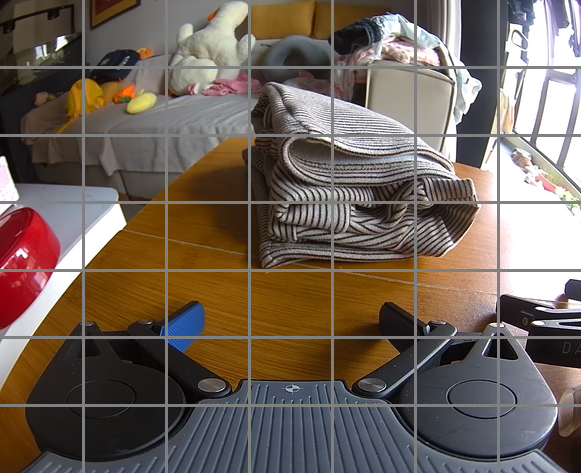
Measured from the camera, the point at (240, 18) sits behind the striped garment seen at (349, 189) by 35.8 inches.
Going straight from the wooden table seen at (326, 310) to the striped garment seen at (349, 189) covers 3.0 inches.
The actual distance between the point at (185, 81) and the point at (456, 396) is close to 60.3 inches.
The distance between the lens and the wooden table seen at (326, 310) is 6.3 inches.
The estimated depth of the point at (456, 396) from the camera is 2.0 inches.
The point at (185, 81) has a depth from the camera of 45.9 inches.
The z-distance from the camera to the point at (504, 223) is 9.2 inches.
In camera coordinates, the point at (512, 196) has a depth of 11.2 inches.
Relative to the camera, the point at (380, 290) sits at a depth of 6.7 inches.
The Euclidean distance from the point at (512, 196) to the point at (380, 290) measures 11.5 inches.
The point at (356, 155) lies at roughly 6.4 inches from the camera.
